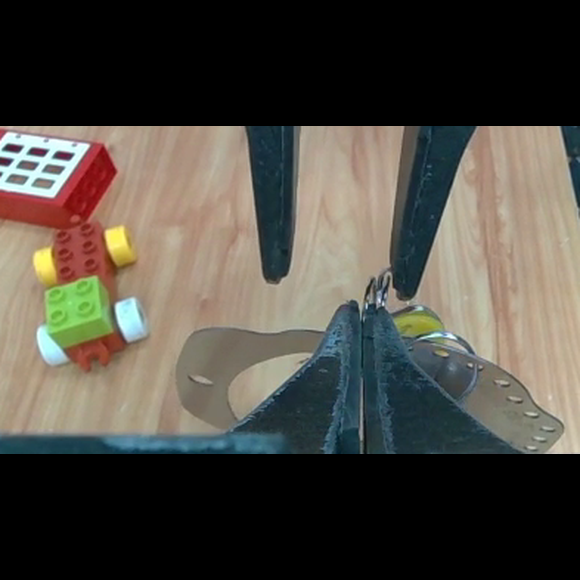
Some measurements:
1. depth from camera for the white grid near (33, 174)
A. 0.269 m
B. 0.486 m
B
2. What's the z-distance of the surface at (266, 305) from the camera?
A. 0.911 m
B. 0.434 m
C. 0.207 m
B
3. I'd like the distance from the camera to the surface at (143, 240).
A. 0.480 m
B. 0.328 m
A
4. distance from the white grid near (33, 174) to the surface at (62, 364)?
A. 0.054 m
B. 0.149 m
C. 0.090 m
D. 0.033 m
B
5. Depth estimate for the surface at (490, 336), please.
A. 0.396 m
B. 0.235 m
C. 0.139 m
A
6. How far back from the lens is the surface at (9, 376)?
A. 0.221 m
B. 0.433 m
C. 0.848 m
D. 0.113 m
B
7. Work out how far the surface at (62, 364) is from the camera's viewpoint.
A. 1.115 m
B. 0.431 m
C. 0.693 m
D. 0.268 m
B
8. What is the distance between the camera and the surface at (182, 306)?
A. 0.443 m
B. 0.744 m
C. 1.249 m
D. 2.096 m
A
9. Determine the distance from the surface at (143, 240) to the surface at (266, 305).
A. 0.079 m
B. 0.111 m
B
